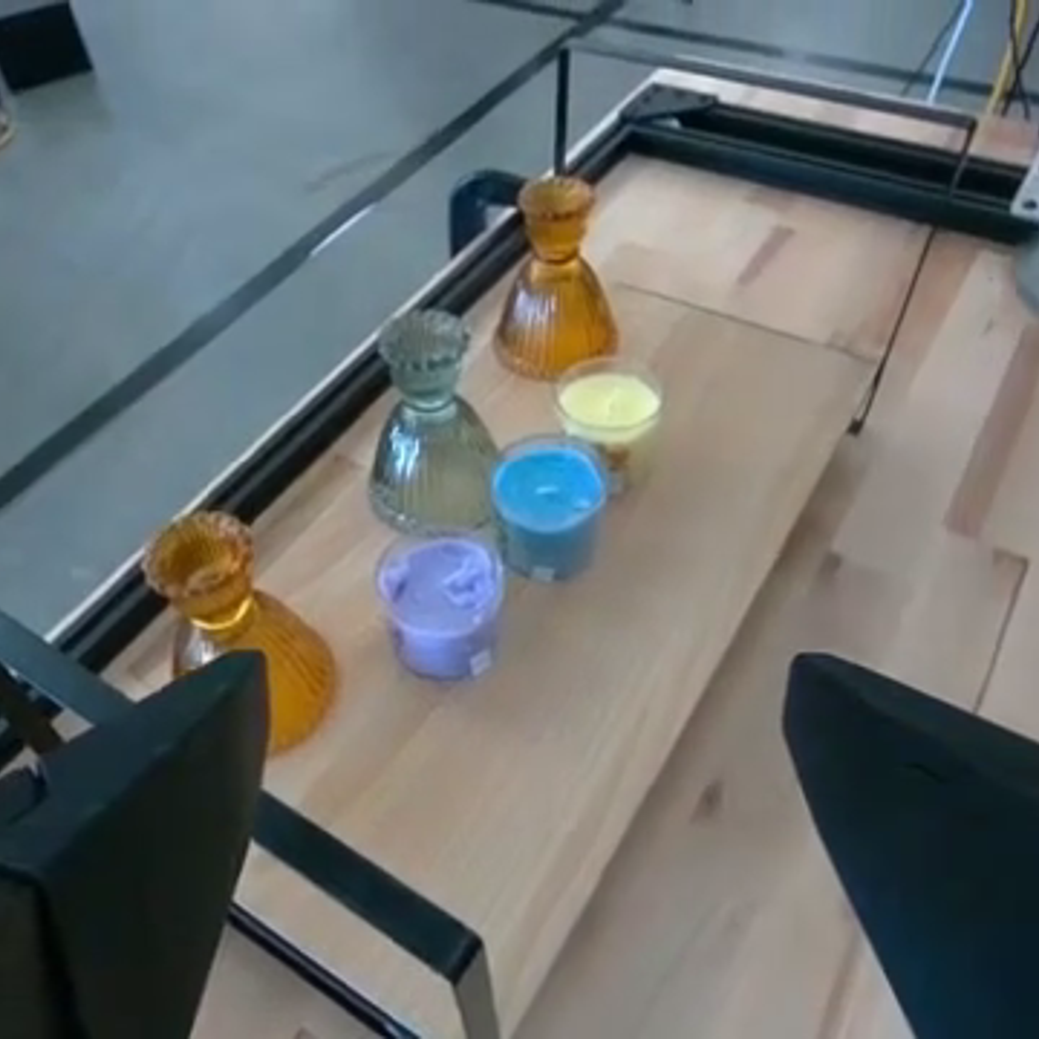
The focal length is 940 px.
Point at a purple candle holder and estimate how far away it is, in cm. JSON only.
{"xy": [443, 572], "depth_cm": 38.3}
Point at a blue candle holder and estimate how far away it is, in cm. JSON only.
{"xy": [549, 477], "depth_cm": 41.1}
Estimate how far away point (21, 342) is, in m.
2.077
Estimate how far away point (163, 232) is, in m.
2.316
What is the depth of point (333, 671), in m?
0.394
